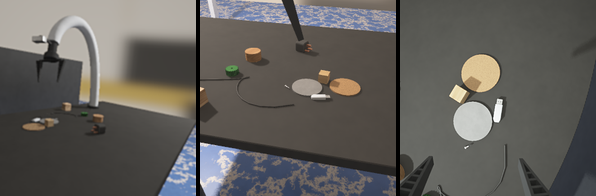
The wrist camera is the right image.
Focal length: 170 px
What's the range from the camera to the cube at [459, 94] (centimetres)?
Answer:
I'd estimate 34.6 cm.
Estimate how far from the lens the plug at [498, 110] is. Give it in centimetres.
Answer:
I'd estimate 35.8 cm.
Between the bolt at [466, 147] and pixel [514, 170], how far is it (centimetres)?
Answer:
Best guess: 12.2 cm.
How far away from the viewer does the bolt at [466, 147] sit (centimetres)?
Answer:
Roughly 35.6 cm.
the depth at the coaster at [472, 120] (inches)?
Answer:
14.3 in.
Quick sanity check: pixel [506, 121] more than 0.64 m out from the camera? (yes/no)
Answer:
no
